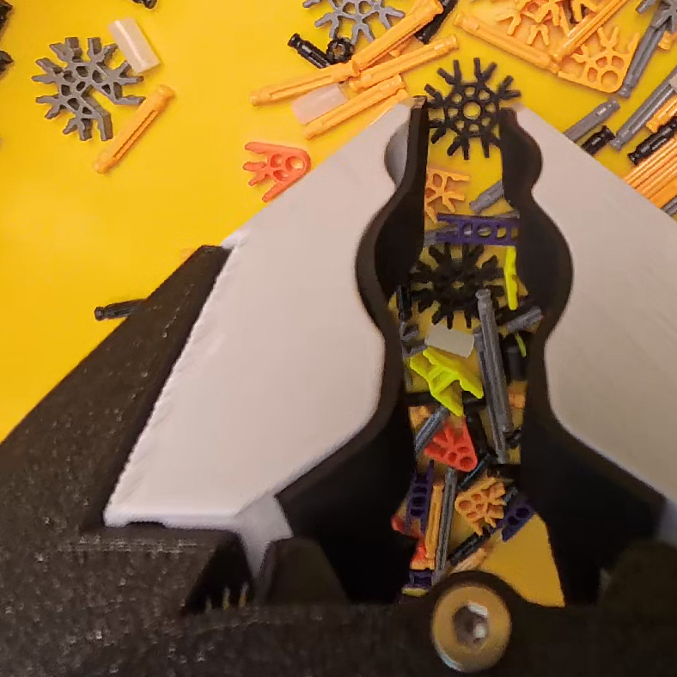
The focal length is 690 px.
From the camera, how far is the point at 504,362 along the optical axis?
172mm

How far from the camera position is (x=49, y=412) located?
0.272ft

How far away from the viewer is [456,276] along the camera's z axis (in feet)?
0.541

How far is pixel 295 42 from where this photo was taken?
0.466ft
